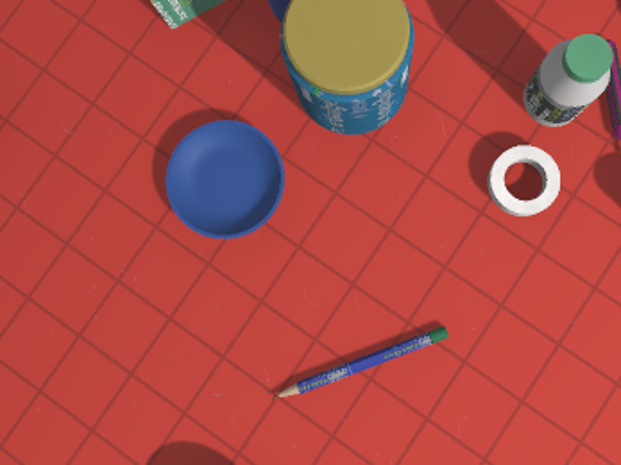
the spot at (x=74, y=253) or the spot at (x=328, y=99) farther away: The spot at (x=74, y=253)
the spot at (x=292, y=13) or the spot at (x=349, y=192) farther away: The spot at (x=349, y=192)
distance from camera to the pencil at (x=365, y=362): 69.8 centimetres
